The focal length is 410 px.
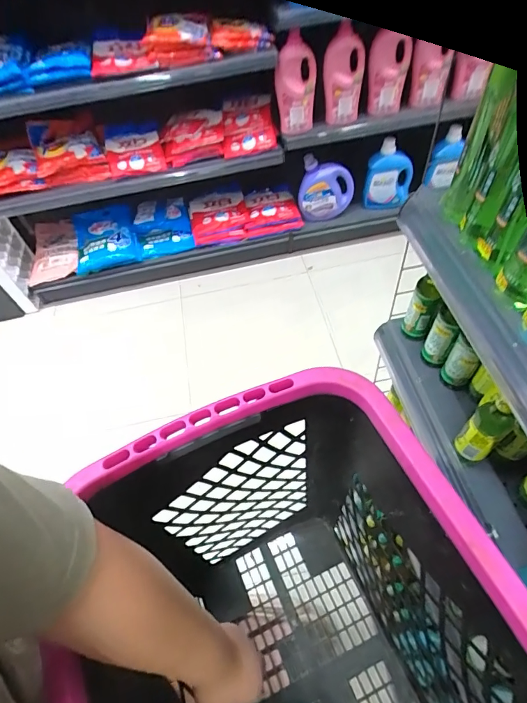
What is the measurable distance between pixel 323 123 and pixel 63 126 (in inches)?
37.52

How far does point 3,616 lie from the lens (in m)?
0.221

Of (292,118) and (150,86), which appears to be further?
(292,118)

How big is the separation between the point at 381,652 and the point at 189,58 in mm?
1568

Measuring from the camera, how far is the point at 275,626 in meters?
0.695

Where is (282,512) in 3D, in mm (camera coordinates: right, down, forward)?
(34, 282, 712)

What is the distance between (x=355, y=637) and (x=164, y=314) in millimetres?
1492

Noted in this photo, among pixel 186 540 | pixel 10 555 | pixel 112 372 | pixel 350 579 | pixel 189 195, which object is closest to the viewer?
pixel 10 555

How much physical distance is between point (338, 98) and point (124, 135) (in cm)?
81.5

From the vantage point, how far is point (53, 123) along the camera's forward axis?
1.380 meters

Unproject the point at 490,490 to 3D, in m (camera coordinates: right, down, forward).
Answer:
(0.287, 0.176, 0.513)

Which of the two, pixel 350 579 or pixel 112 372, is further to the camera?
pixel 112 372

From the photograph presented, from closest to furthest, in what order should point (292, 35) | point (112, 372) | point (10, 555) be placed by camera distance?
point (10, 555) < point (292, 35) < point (112, 372)

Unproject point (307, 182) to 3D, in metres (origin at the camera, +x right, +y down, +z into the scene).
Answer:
(0.183, -0.710, 1.706)

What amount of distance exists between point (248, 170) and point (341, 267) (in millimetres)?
600

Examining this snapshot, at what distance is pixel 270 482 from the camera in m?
0.603

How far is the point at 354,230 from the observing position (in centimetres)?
190.9

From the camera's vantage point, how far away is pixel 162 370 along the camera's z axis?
6.635ft

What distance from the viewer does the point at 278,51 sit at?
1.433 metres

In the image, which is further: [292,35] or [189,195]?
[189,195]

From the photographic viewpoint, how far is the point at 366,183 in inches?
69.29

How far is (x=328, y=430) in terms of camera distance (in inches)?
21.02

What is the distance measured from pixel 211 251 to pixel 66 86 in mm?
770
